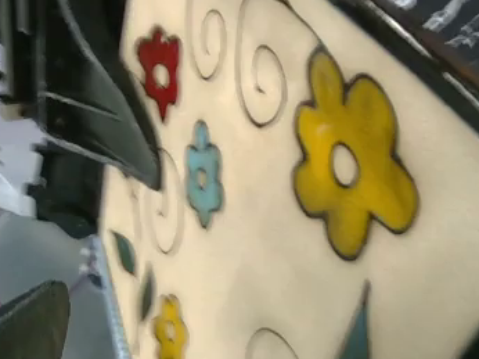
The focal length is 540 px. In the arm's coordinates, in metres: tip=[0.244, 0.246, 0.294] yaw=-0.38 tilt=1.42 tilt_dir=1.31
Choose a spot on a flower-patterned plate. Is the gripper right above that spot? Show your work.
Flower-patterned plate: at (359, 233)
Going straight down, the gripper lands at: (262, 311)
Error right in the picture ~ 0.046 m
Error up in the picture ~ -0.001 m
Picture right, in the arm's axes = (cos(yaw), sin(yaw)) = (cos(-0.38), sin(-0.38)) = (0.929, -0.371)
Picture up, in the arm's axes = (-sin(yaw), cos(yaw)) = (0.371, 0.929)
Move = error right * picture right + error up * picture up = 0.046 * (0.929, -0.371) + (-0.001) * (0.371, 0.929) = (0.042, -0.018) m
Target = tip + move = (0.244, 0.246) + (0.042, -0.018) = (0.286, 0.228) m
Distance to move = sqrt(0.042**2 + (-0.018)**2) = 0.046 m
Lined up (within 0.02 m)? 0.046 >= 0.02, so no
